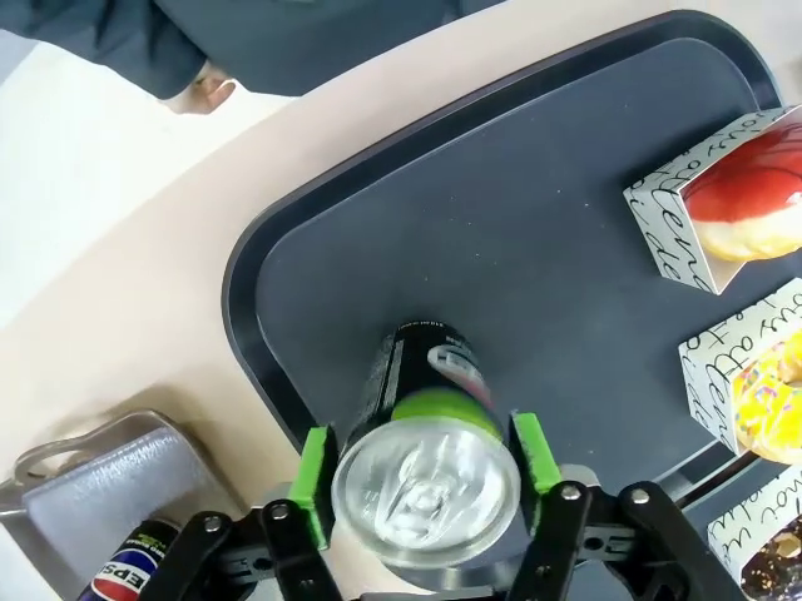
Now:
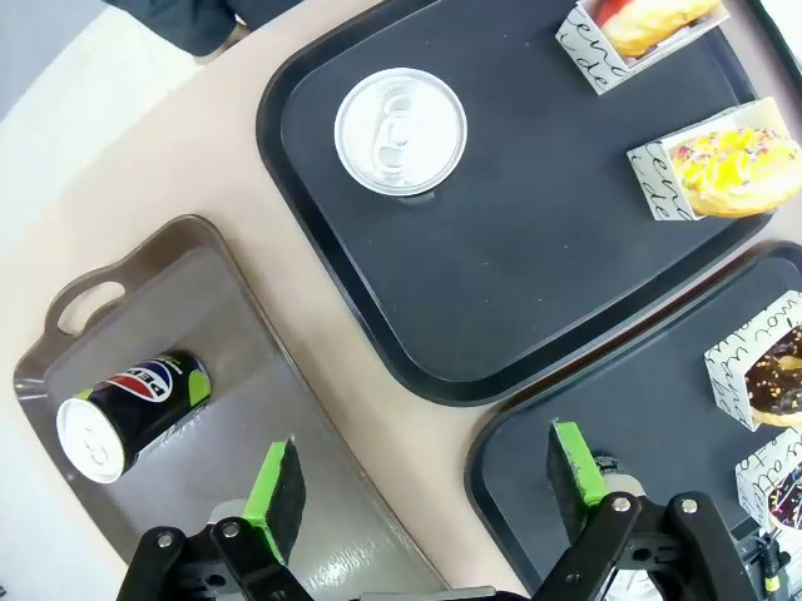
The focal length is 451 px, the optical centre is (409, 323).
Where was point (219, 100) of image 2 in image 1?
[170, 254]
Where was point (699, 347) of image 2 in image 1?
[700, 522]
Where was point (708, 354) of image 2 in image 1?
[707, 529]
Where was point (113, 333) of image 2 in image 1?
[86, 486]
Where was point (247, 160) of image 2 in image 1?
[211, 338]
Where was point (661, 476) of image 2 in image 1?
out of view
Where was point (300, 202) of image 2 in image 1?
[278, 401]
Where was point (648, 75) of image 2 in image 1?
hidden
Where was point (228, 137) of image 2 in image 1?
[185, 304]
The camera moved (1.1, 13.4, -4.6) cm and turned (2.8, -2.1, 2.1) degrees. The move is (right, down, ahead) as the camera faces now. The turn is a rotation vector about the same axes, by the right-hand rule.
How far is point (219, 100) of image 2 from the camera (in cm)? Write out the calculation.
Match in image 1: (170, 254)
Lens distortion: too large to triangulate
Estimated depth ≈ 27.2 cm
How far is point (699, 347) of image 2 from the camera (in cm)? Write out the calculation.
Match in image 1: (700, 522)
Lens distortion: too large to triangulate
Estimated depth ≈ 29.4 cm
